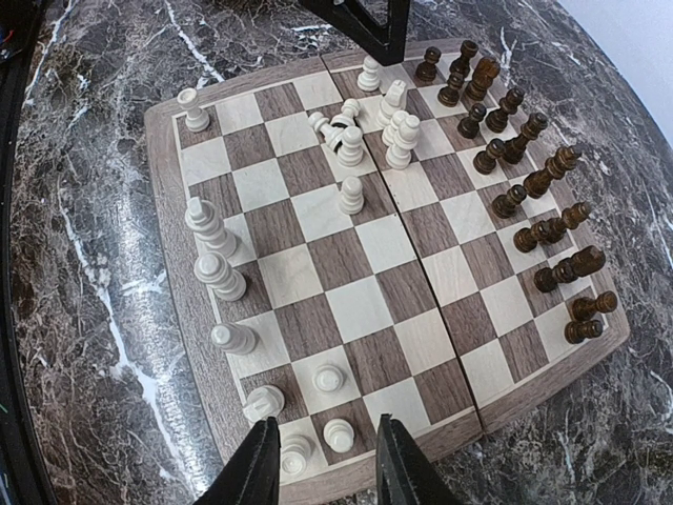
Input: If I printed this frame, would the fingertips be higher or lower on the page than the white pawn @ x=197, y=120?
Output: The fingertips are lower in the frame.
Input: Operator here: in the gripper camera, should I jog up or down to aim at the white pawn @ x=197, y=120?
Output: Head up to aim at the white pawn @ x=197, y=120.
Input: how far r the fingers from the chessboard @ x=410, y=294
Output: The chessboard is 120 mm away.
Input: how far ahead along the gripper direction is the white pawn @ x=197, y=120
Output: 176 mm in the pointing direction.
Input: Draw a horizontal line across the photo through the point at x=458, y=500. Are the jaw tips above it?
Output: Yes.
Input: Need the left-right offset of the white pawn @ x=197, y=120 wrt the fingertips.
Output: About 88 mm to the left, I think.
